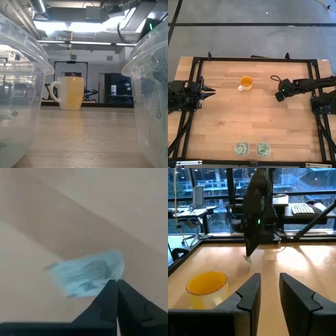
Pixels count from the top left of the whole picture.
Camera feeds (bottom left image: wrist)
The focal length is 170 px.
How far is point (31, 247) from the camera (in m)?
0.138
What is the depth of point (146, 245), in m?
0.125
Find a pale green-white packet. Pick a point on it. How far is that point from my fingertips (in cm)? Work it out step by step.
Where the fingertips would meet: pixel (116, 291), depth ≈ 10.9 cm
Pale green-white packet: pixel (84, 273), depth ≈ 13.3 cm
Ahead = object depth - fingertip depth = 13.3 - 10.9 = 2.4 cm
Right of the fingertips ≈ -2.3 cm
Down from the fingertips ≈ -1.0 cm
Total distance = √(ahead² + right² + down²) = √(2.4² + (-2.3)² + (-1.0)²) = 3.5 cm
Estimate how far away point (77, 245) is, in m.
0.133
